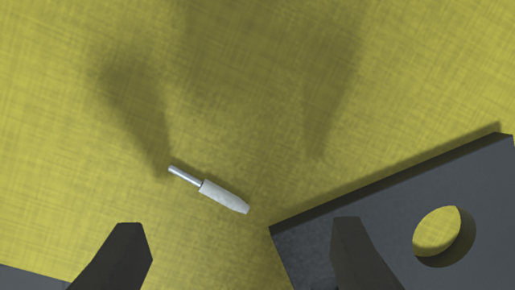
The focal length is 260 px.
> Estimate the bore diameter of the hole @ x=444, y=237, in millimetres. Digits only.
37
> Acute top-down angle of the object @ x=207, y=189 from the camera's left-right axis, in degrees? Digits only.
33
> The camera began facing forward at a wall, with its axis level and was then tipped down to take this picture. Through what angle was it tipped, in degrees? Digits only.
77
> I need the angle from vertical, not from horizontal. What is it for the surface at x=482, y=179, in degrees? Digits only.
90
